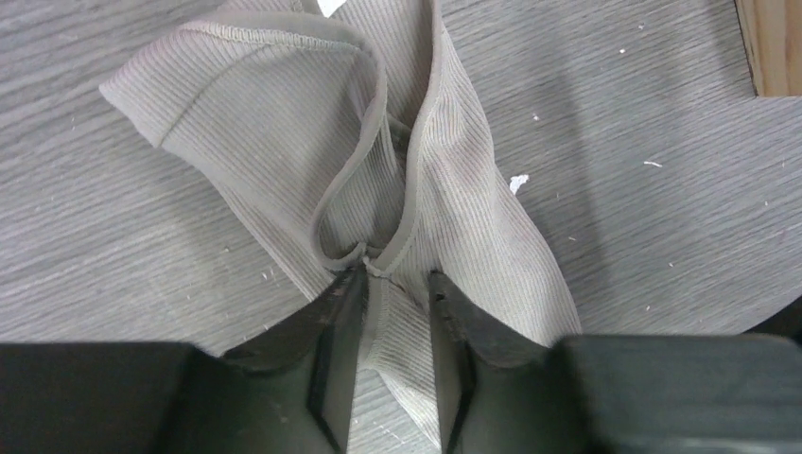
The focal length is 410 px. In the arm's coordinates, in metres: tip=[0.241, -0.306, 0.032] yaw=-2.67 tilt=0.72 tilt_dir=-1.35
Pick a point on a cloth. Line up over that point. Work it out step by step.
Cloth: pixel (319, 109)
Where the gripper would land: (389, 271)
Error right in the picture ≈ -0.025 m
Error up in the picture ≈ 0.062 m
Picture right, in the arm's axes = (cos(yaw), sin(yaw)) = (cos(-2.67), sin(-2.67)) = (-0.891, -0.454)
Picture up, in the arm's axes = (-sin(yaw), cos(yaw)) = (0.454, -0.891)
Move = error right × picture right + error up × picture up = -0.025 × (-0.891, -0.454) + 0.062 × (0.454, -0.891) = (0.050, -0.044) m
Goal = tip + move = (0.241, -0.306) + (0.050, -0.044) = (0.291, -0.350) m
Length of the move = √(0.050² + (-0.044)²) = 0.067 m
Lined up before moving (within 0.02 m)? 0.067 ≥ 0.02, so no
